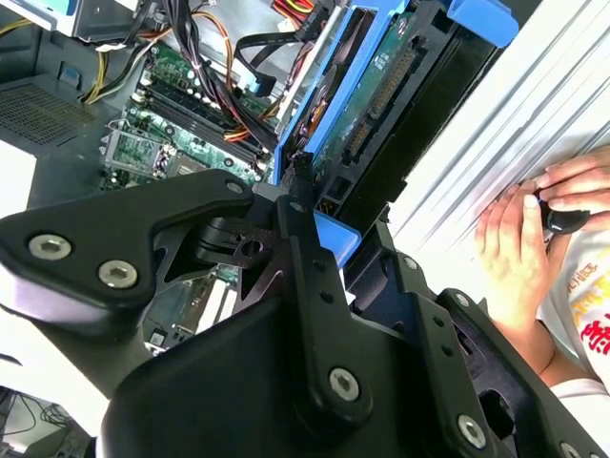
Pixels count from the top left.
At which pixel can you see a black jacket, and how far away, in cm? Black jacket not visible
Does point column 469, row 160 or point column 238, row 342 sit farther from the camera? point column 469, row 160
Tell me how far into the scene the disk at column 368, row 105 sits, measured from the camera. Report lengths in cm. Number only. 12
